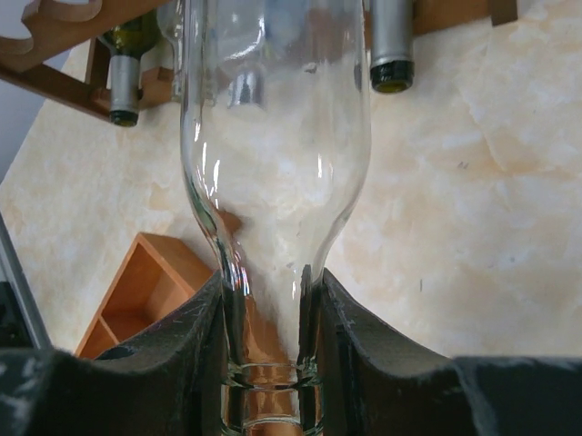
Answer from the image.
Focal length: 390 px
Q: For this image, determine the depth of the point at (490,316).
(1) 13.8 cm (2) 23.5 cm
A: (2) 23.5 cm
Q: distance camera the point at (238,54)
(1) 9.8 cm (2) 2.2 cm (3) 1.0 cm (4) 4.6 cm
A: (1) 9.8 cm
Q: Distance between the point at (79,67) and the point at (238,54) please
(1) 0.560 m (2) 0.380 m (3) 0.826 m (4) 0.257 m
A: (1) 0.560 m
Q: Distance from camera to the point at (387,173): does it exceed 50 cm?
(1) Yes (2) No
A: (2) No
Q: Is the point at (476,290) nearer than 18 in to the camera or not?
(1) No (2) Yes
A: (2) Yes
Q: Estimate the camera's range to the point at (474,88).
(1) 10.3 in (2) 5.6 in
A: (1) 10.3 in
